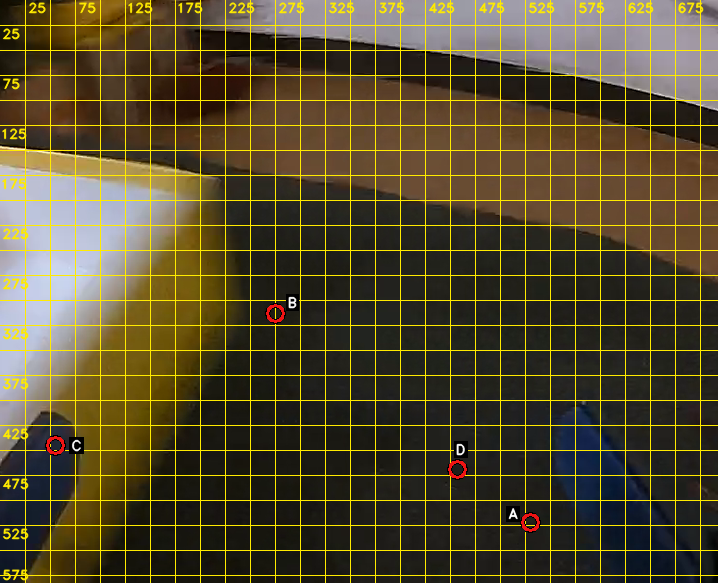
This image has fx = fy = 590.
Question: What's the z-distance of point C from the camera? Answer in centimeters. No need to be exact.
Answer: Roughly 10 centimeters

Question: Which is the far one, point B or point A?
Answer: Point B

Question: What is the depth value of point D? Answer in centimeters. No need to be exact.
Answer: Roughly 31 centimeters

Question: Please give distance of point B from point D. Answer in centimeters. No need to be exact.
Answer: Roughly 16 centimeters

